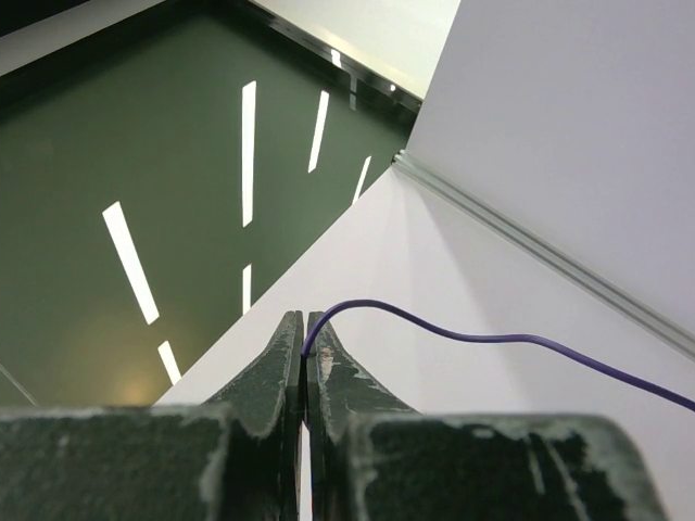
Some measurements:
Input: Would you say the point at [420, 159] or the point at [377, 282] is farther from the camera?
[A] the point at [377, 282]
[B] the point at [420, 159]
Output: [B]
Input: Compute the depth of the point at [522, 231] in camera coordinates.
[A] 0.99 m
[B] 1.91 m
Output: [A]
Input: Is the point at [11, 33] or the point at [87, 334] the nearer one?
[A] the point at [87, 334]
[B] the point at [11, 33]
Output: [A]
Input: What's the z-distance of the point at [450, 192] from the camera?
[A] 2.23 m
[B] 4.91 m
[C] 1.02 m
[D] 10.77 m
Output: [C]
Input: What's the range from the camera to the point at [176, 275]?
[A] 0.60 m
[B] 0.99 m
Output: [B]
